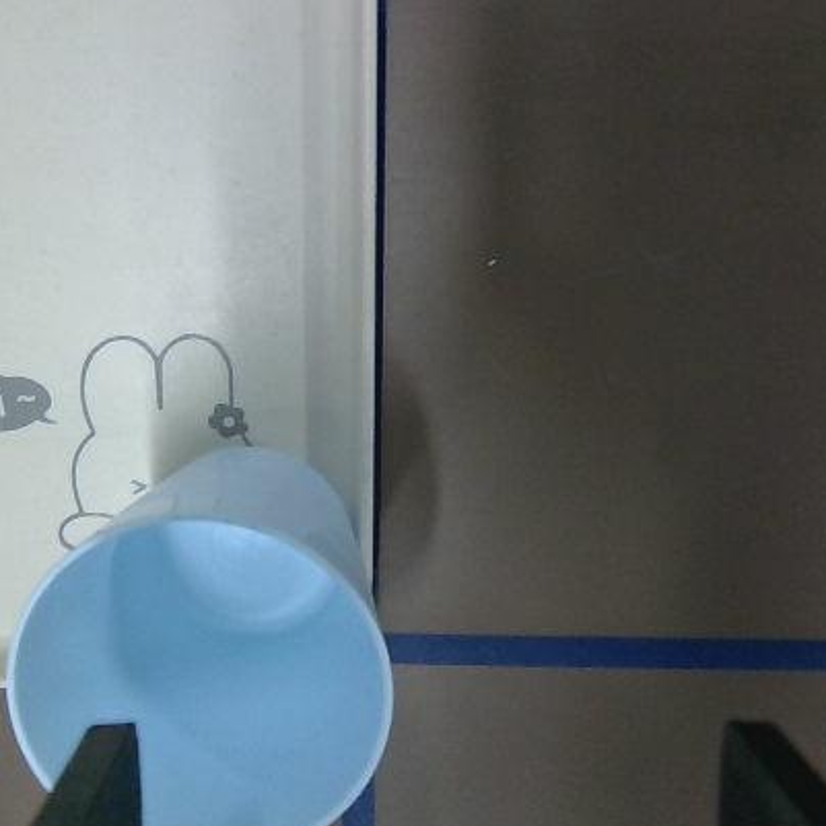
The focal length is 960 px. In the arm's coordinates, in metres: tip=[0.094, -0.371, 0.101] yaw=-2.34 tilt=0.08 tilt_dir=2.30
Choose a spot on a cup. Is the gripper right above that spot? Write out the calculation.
Cup: at (211, 621)
Spot straight below the gripper: (413, 524)
Gap right in the image ≈ -0.057 m
Gap up in the image ≈ -0.025 m
Image right, in the arm's axes = (cos(yaw), sin(yaw)) = (cos(-2.34), sin(-2.34)) = (-0.696, -0.718)
Image up, in the arm's axes = (-sin(yaw), cos(yaw)) = (0.718, -0.696)
Move = gap right * image right + gap up * image up = -0.057 * (-0.696, -0.718) + (-0.025) * (0.718, -0.696) = (0.022, 0.058) m
Target = tip + move = (0.094, -0.371) + (0.022, 0.058) = (0.116, -0.313) m
Length of the move = sqrt(0.022^2 + 0.058^2) = 0.062 m
Lined up (within 0.02 m)? 0.062 >= 0.02, so no
